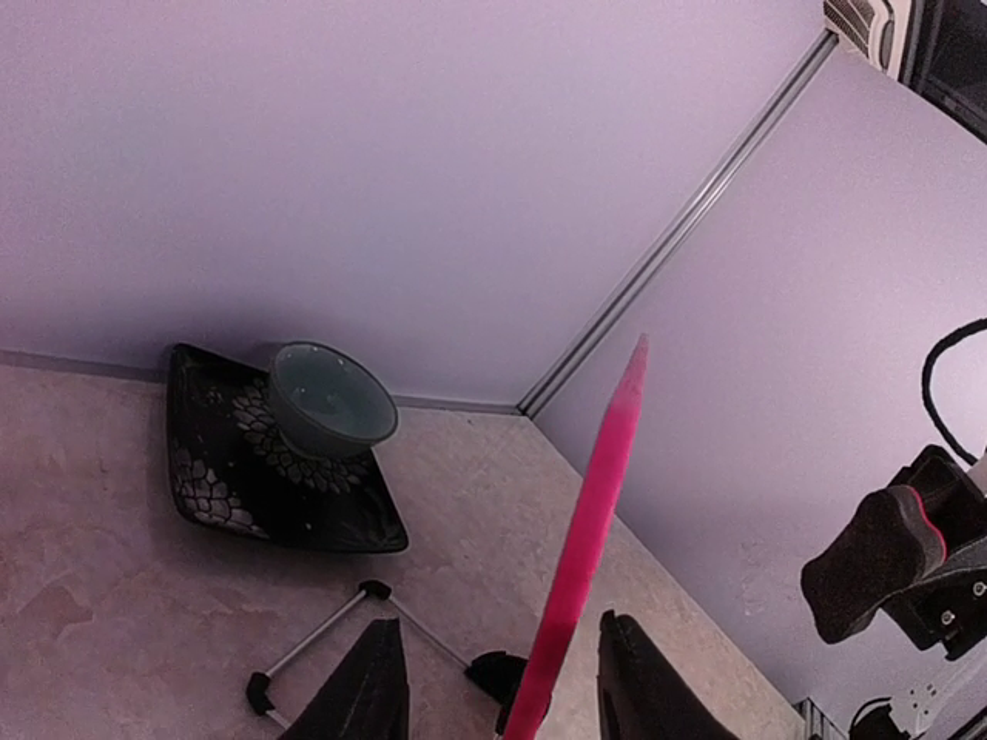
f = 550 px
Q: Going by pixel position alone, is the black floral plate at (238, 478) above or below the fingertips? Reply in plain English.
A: The black floral plate at (238, 478) appears above the fingertips in the picture.
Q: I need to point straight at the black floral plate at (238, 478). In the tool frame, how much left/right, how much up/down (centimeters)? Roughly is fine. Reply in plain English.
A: Shift 19 centimetres to the left and 14 centimetres down.
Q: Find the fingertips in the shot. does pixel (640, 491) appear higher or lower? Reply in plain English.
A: In the shot, pixel (640, 491) appears higher than the fingertips.
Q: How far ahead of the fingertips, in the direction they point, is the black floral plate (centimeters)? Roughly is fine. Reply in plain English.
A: Something like 23 centimetres.
